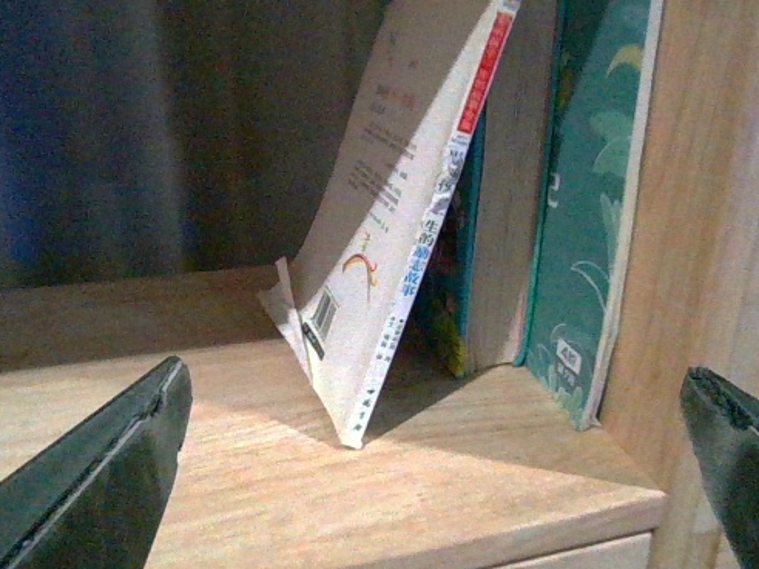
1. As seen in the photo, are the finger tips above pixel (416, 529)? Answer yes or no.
yes
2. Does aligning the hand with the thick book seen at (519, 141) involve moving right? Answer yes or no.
yes
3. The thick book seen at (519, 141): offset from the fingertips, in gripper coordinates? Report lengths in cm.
right: 5.7 centimetres, then down: 2.8 centimetres, then forward: 19.9 centimetres
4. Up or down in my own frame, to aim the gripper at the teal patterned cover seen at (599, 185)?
down
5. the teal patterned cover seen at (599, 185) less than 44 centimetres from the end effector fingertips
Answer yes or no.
yes
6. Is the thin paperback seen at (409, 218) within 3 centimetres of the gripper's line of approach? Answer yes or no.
no
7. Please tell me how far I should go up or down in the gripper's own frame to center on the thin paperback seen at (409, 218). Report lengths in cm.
down: 4.5 centimetres
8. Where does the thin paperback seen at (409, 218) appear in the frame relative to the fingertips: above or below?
above
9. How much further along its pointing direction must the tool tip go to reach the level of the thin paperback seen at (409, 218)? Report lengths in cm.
15.1 centimetres
